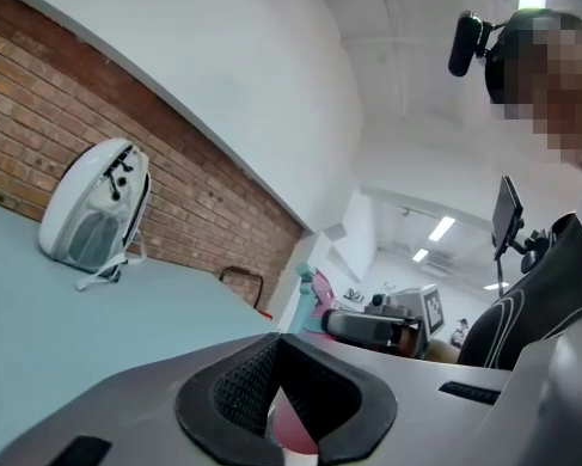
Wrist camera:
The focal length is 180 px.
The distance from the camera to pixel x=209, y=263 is 105.8 centimeters.
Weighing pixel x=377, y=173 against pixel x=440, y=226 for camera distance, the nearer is pixel x=377, y=173.
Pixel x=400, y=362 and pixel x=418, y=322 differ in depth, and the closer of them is pixel x=400, y=362.
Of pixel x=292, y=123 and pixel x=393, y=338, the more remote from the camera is pixel x=292, y=123.
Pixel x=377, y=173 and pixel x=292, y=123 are 116.6 centimeters apart.
